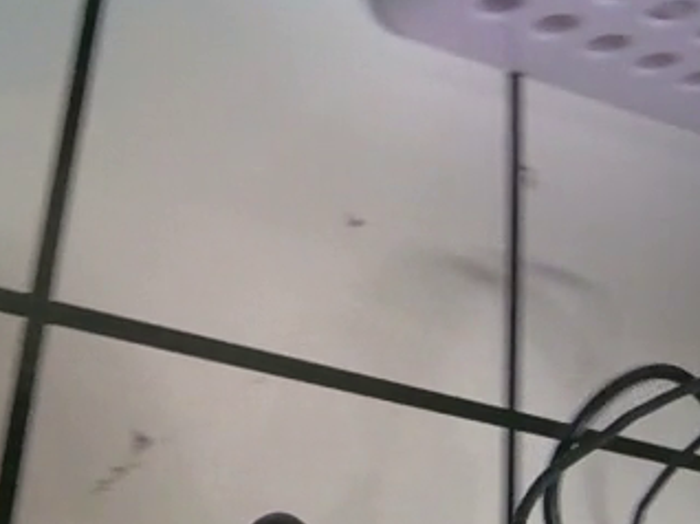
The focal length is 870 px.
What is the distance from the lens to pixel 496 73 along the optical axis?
20.8cm

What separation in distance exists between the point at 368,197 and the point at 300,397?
0.044m

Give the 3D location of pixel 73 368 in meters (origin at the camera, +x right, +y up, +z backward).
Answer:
(-0.044, -0.017, -0.132)

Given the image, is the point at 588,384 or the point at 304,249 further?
the point at 588,384

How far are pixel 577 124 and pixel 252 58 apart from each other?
8.8 centimetres

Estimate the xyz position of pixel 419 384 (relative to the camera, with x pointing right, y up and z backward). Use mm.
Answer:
(13, -24, -171)

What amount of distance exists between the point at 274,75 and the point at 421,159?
1.44 inches

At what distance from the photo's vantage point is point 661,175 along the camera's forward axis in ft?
0.764

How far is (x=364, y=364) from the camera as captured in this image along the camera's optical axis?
0.165 metres

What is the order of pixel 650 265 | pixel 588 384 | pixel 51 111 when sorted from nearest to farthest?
pixel 51 111 → pixel 588 384 → pixel 650 265

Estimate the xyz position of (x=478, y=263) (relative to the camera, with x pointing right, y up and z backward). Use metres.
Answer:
(0.026, 0.000, -0.189)

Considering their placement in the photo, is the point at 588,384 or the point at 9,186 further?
the point at 588,384

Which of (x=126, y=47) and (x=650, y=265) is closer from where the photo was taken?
(x=126, y=47)

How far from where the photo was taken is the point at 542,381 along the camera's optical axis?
0.626 feet

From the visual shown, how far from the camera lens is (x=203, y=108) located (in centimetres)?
16.0

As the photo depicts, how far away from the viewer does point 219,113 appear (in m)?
0.161

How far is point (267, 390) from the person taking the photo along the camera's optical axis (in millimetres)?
152

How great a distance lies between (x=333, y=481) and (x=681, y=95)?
129mm

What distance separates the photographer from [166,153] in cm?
15.2

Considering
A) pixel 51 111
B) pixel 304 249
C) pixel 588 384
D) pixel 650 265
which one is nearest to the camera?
pixel 51 111

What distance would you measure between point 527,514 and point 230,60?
0.106m

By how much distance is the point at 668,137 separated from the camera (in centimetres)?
23.8

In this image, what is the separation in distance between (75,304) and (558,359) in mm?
107
